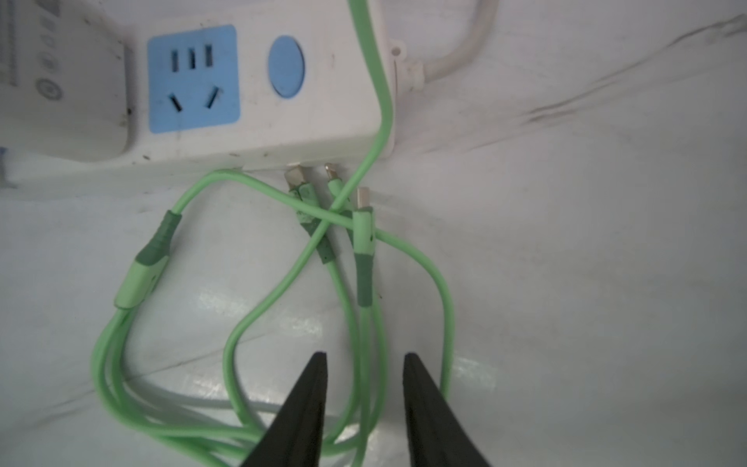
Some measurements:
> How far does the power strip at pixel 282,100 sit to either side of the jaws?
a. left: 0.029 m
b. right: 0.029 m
a. left: 0.029 m
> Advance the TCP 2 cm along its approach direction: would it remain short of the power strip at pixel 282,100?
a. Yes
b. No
a. Yes
